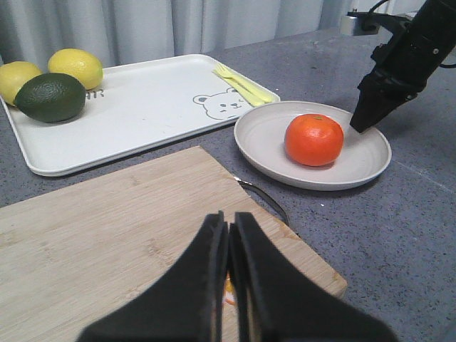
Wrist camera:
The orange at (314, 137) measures 68 mm across.
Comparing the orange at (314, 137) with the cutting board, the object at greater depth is the orange.
